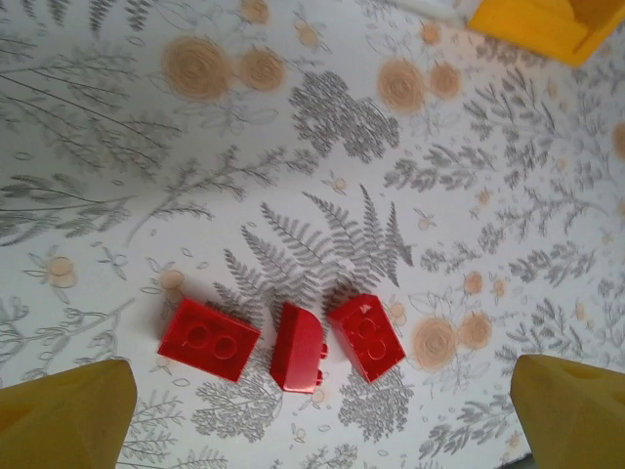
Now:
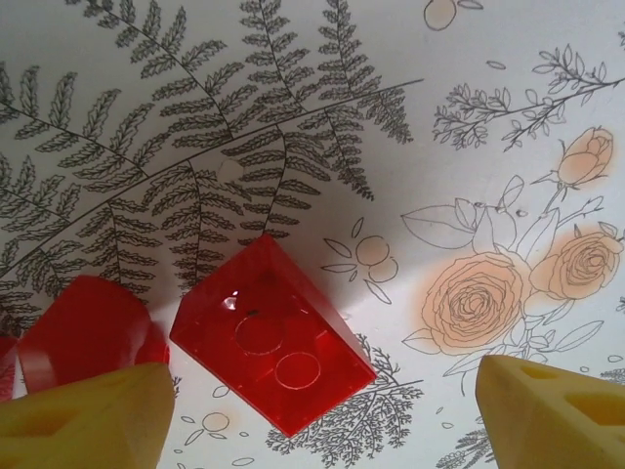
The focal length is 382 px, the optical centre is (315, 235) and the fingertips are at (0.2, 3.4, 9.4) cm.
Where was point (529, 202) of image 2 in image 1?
[455, 298]
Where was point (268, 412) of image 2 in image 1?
[364, 368]
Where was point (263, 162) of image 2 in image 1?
[362, 266]
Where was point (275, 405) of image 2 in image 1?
[367, 366]
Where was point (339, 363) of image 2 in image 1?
[392, 348]
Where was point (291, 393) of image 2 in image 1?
[373, 361]
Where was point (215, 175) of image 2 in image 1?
[345, 267]
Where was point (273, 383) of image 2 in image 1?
[367, 354]
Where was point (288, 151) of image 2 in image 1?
[372, 263]
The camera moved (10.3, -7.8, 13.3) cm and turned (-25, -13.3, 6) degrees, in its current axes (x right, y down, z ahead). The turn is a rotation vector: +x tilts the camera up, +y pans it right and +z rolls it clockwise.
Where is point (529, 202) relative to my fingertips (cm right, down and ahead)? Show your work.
In image 1: (455, 298)
Lens distortion: small
Without the rotation = (455, 298) rotated by (25, 13.3, -6) degrees = (573, 101)
Parallax in y = 101 − 202 = -101 px
Pixels from centre = 101 − 235 = -134 px
Depth = (focal length × move down − pixels from centre × move ahead) / parallax = (382 × (-7.8) − (-134) × 13.3) / (-101) = (-2979.6 − (-1782.2)) / (-101) = -1197.4 / (-101) = 11.9 cm
Right of the camera = (x − centre x) × depth / focal length = (529 − 315) × 11.9 / 382 = 6.7 cm
Down from the camera = (y − centre y) × depth / focal length = (202 − 235) × 11.9 / 382 = -1.0 cm
From the fingertips = (right, down, depth) − fingertips = (6.7, -1.0, 11.9) − (0.2, 3.4, 9.4) = (6.5, -4.4, 2.5) cm
Between the fingers? no
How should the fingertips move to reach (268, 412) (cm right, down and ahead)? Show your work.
In image 1: (364, 368)
Lens distortion: small
Without the rotation = (364, 368) rotated by (25, 13.3, -6) degrees = (460, 188)
Parallax in y = 188 − 412 = -224 px
Pixels from centre = 188 − 235 = -47 px
Depth = (focal length × move down − pixels from centre × move ahead) / parallax = (382 × (-7.8) − (-47) × 13.3) / (-224) = (-2979.6 − (-625.1)) / (-224) = -2354.5 / (-224) = 10.5 cm
Right of the camera = (x − centre x) × depth / focal length = (268 − 315) × 10.5 / 382 = -1.3 cm
Down from the camera = (y − centre y) × depth / focal length = (412 − 235) × 10.5 / 382 = 4.9 cm
From the fingertips = (right, down, depth) − fingertips = (-1.3, 4.9, 10.5) − (0.2, 3.4, 9.4) = (-1.5, 1.5, 1.1) cm
Between the fingers? no
